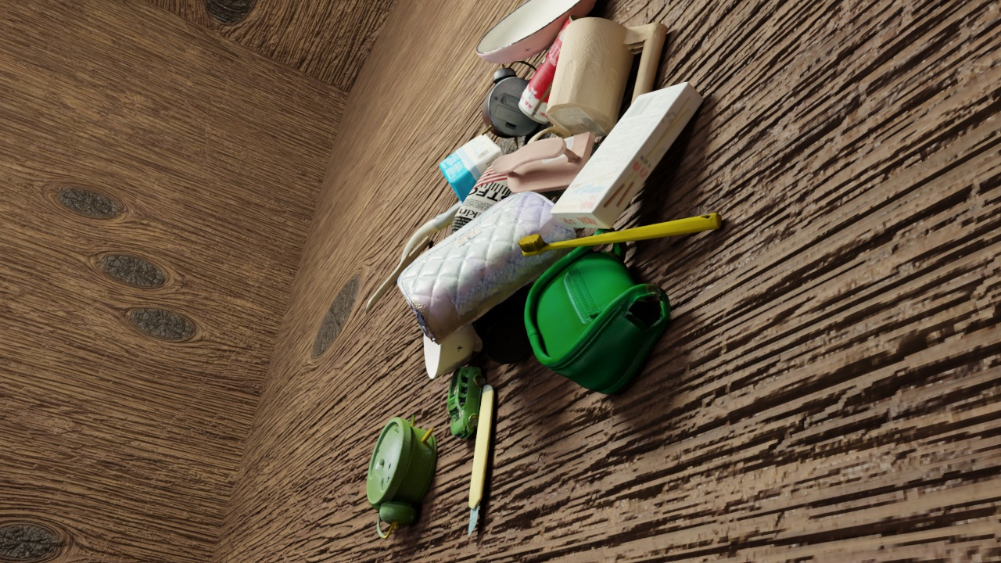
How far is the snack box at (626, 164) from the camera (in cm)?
68.0
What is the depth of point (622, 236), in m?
0.617
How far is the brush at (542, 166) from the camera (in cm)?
82.7
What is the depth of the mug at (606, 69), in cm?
78.8
